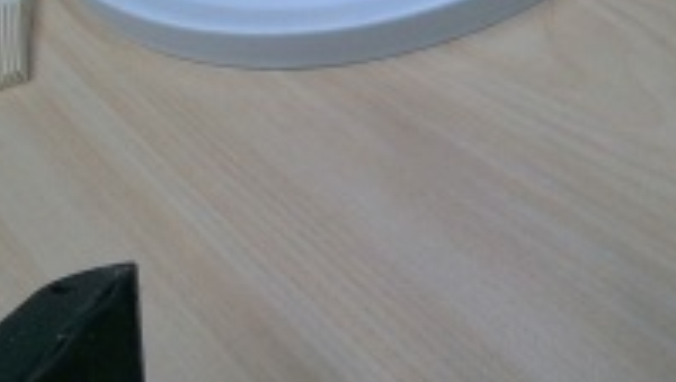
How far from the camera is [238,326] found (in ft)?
0.515

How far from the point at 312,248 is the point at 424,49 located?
0.066 metres

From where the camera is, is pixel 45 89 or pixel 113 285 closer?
pixel 113 285

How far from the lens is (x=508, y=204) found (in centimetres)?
16.5

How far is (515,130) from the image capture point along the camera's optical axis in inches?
6.98

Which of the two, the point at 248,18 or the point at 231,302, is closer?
the point at 231,302

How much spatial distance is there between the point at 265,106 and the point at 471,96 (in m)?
0.053

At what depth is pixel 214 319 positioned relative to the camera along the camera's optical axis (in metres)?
0.159

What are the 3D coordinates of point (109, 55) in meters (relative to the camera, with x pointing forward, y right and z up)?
(0.216, -0.066, 0.039)

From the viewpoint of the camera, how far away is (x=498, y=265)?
0.156 m

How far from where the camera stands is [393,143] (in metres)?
0.180

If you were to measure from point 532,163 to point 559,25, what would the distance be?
47 mm

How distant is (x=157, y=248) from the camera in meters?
0.173

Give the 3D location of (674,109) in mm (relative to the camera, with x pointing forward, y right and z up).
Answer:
(173, 80, 19)

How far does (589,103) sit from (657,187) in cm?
2.8

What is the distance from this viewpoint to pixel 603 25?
0.193 meters

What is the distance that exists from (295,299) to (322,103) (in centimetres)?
5.7

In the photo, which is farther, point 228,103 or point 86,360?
point 228,103

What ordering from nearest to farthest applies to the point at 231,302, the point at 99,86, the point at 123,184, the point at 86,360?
the point at 86,360
the point at 231,302
the point at 123,184
the point at 99,86

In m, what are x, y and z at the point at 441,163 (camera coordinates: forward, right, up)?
(0.175, 0.025, 0.006)

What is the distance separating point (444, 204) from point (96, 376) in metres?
0.101

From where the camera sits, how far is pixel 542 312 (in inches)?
5.82

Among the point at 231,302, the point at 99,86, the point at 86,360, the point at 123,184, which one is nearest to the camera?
the point at 86,360
